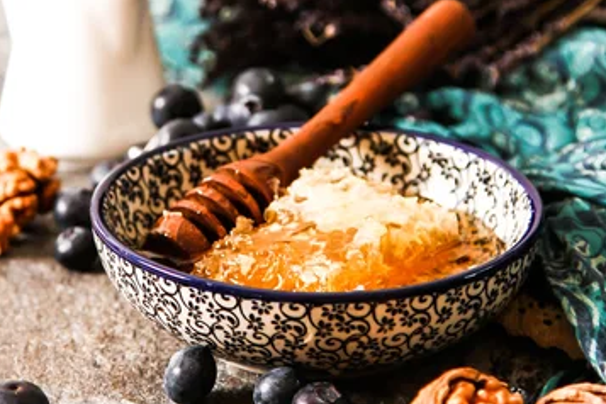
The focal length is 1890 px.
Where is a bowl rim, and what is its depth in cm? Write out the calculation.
Location: (318, 296)
Endpoints: (94, 231), (535, 231)
Size in pixels = 535 - 94 = 441 px
Real size ≈ 11.8 cm
Distance from the camera = focal length × real size / size in pixels = 1890 × 11.8 / 441 = 50.6 cm
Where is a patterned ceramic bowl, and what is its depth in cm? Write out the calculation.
Location: (316, 311)
Endpoints: (102, 260), (533, 253)
Size in pixels = √((533 - 102)² + (260 - 253)²) = 431 px
Real size ≈ 11.6 cm
Distance from the camera = focal length × real size / size in pixels = 1890 × 11.6 / 431 = 50.9 cm
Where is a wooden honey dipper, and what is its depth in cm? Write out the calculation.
Location: (313, 134)
Endpoints: (150, 250), (469, 12)
Size in pixels = √((469 - 150)² + (250 - 12)²) = 398 px
Real size ≈ 12.3 cm
Distance from the camera = focal length × real size / size in pixels = 1890 × 12.3 / 398 = 58.4 cm
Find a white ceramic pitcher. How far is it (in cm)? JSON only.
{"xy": [77, 43], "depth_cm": 67.6}
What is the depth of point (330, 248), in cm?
52.3
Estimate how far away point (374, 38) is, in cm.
75.0
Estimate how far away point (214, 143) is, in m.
0.601
